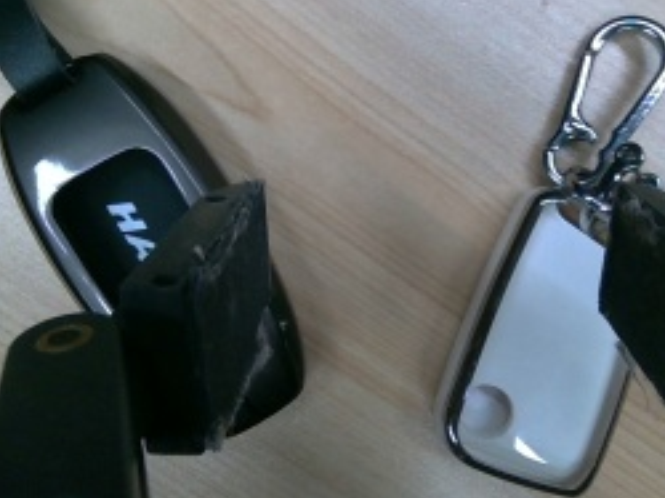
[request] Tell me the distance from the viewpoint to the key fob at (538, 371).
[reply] 13.5cm.
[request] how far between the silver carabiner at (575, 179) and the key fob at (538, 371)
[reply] 4.6cm.
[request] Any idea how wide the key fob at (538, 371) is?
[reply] 3.9cm.
